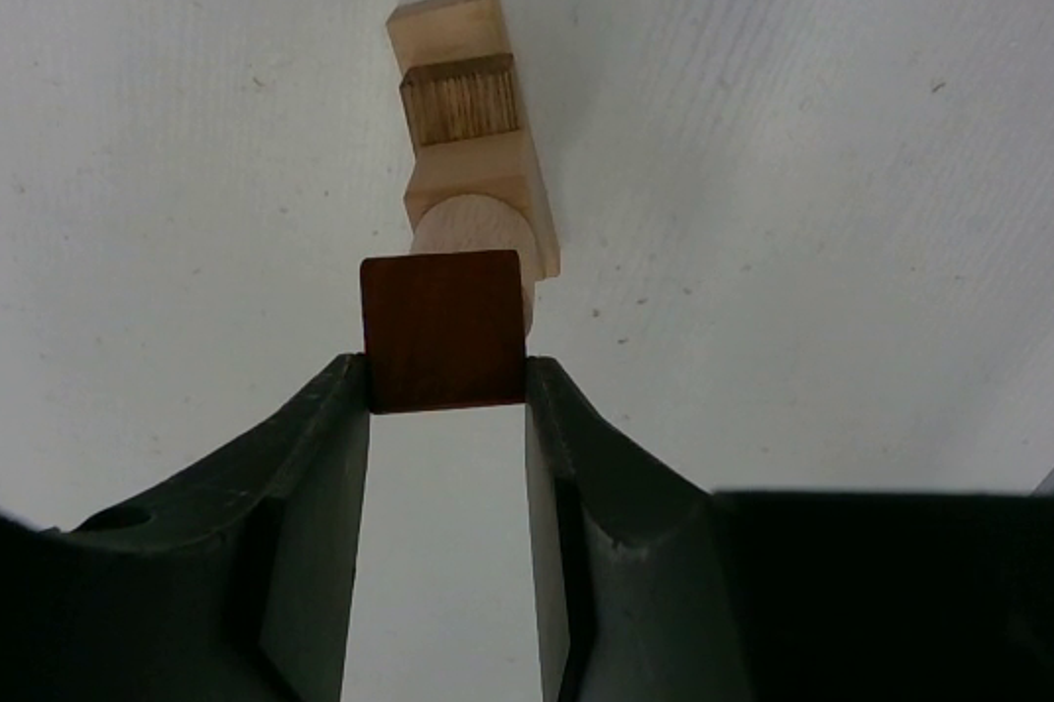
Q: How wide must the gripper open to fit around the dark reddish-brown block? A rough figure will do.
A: Roughly 3 centimetres.
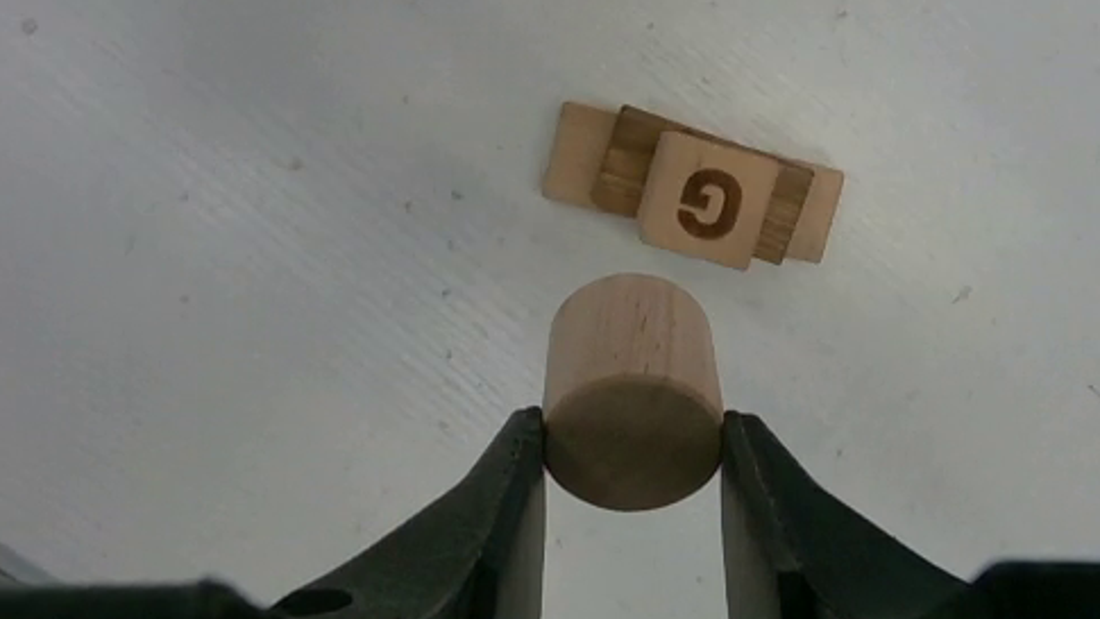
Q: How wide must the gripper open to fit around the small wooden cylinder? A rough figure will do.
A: Roughly 3 centimetres.
